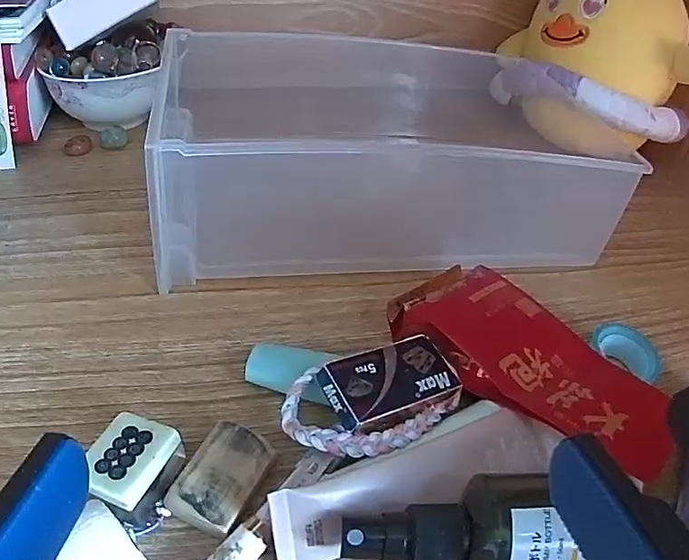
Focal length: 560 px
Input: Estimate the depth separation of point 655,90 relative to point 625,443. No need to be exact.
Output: 18 cm behind.
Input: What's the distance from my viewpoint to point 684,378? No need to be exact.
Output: Approximately 25 cm.
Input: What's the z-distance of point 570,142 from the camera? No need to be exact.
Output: 37 cm.
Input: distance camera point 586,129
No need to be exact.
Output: About 37 cm from the camera.
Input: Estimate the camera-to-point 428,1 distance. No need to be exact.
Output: Somewhere near 44 cm.
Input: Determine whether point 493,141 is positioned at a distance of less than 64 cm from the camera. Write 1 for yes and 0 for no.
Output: 1
